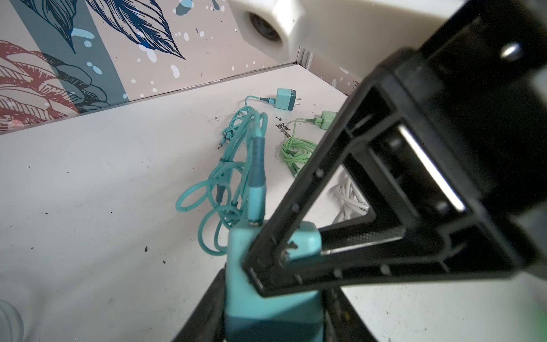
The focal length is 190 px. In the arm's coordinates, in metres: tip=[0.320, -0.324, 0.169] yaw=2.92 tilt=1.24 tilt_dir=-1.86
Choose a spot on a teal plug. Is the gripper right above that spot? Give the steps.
Teal plug: at (272, 309)
Where the gripper would land: (272, 275)
Offset right in the picture ~ -0.003 m
Offset up in the picture ~ -0.015 m
Picture right, in the arm's axes = (cos(yaw), sin(yaw)) = (cos(2.92), sin(2.92)) = (-0.976, 0.220)
Picture up, in the arm's axes = (-sin(yaw), cos(yaw)) = (-0.220, -0.976)
Move = offset right * picture right + offset up * picture up = -0.003 * (-0.976, 0.220) + (-0.015) * (-0.220, -0.976) = (0.006, 0.014) m
Target = tip + move = (0.320, -0.324) + (0.006, 0.014) = (0.326, -0.310) m
Length of the move = sqrt(0.006**2 + 0.014**2) = 0.015 m
Lined up (within 0.02 m)? 0.015 < 0.02, so yes
